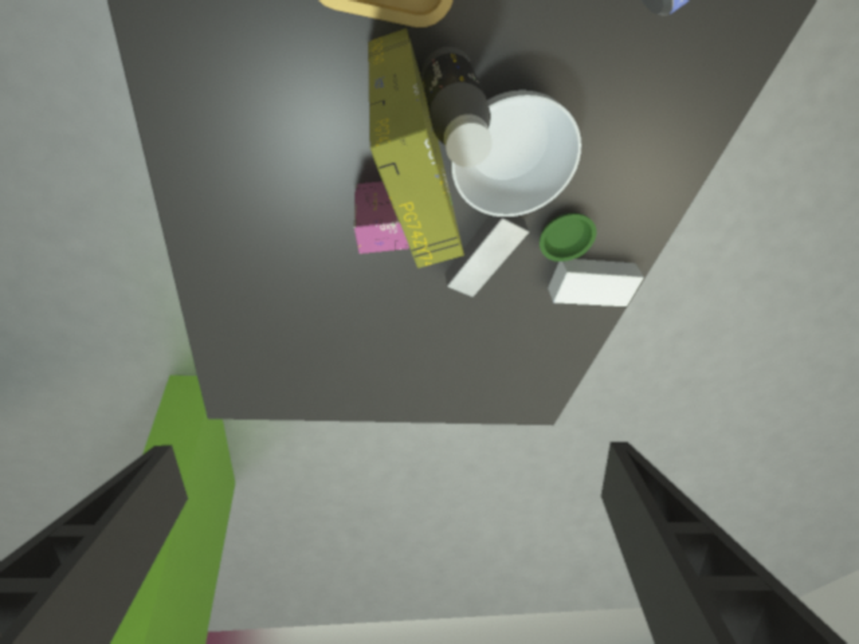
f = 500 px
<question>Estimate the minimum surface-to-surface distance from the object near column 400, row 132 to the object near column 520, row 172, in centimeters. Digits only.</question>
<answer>1</answer>
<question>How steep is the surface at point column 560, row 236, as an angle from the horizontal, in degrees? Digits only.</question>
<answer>0</answer>
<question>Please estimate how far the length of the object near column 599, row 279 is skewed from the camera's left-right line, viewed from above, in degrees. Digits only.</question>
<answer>9</answer>
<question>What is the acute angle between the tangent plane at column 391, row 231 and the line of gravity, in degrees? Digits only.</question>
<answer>89</answer>
